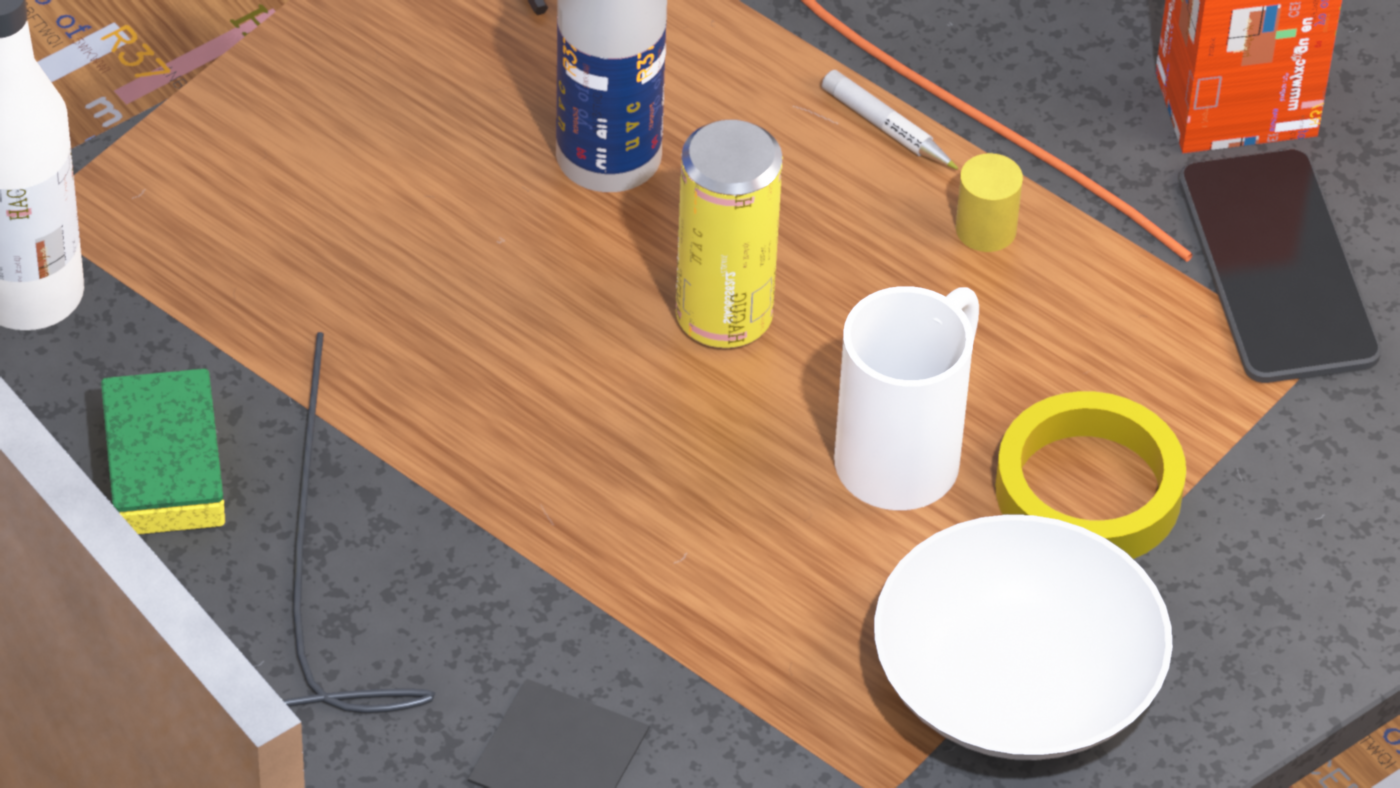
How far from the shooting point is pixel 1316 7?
2.826 metres

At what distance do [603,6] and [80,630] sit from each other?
2.538 feet

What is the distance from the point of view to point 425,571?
2700mm

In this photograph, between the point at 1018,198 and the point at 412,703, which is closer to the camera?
the point at 412,703

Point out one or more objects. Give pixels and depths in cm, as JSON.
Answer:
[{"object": "phone", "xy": [1279, 266], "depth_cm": 283.9}]

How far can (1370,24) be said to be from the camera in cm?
296.9

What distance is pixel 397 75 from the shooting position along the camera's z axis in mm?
2922

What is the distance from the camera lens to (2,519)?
2.097 m

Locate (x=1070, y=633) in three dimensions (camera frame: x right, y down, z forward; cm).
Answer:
(19.2, 12.4, 268.1)

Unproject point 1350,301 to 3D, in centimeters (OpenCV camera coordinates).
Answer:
(35.6, -5.1, 282.4)

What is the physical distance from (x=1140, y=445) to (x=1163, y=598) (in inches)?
3.77

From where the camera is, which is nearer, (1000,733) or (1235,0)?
(1000,733)

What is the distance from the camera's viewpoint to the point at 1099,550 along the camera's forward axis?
267.7 centimetres

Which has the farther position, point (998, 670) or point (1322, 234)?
point (1322, 234)

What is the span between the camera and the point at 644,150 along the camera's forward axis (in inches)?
112.39

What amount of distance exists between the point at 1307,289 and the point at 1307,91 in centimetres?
12.3

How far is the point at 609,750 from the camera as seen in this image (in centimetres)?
262.8

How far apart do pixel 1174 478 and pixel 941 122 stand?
0.296m
